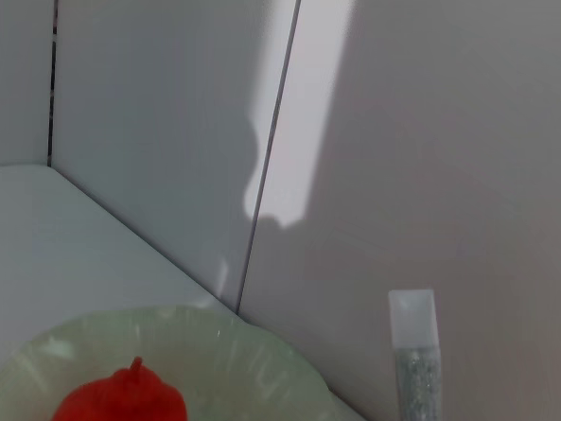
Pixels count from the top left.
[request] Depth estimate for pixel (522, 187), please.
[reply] 33.5 cm.
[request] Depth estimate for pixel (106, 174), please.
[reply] 69.3 cm.
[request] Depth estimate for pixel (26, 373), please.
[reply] 36.6 cm.
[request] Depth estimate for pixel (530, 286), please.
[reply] 34.2 cm.
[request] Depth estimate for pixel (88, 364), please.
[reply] 40.0 cm.
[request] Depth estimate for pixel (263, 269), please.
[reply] 51.5 cm.
